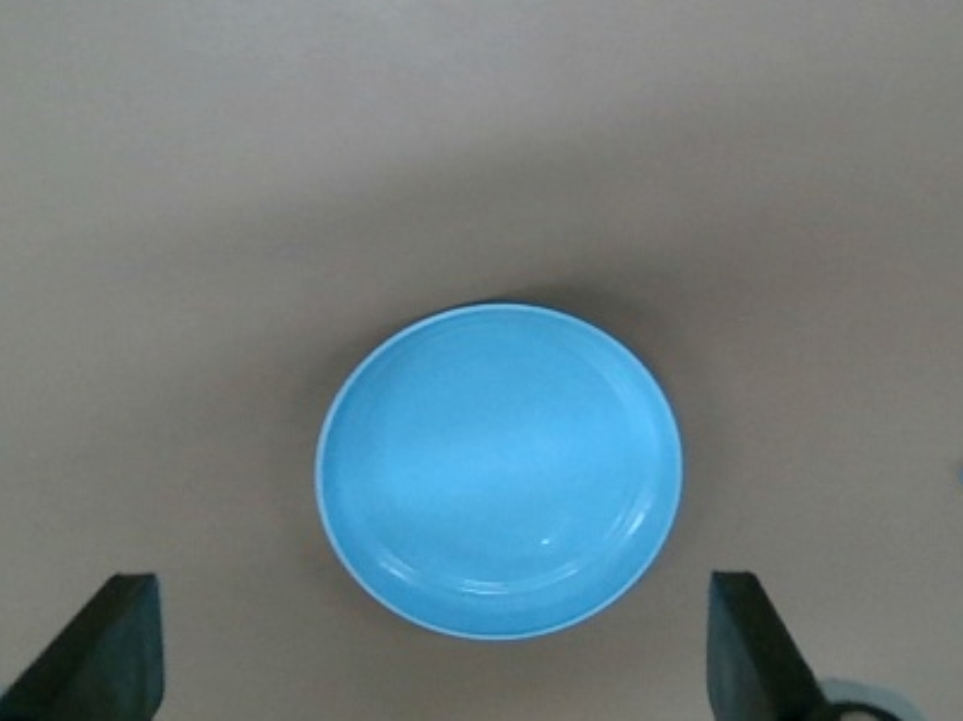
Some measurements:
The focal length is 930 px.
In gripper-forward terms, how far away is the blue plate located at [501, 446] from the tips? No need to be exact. 35 cm
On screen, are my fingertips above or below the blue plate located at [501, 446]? below
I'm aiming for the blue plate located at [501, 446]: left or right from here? right
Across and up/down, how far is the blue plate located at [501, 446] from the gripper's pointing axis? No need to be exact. 1 cm right, 8 cm down
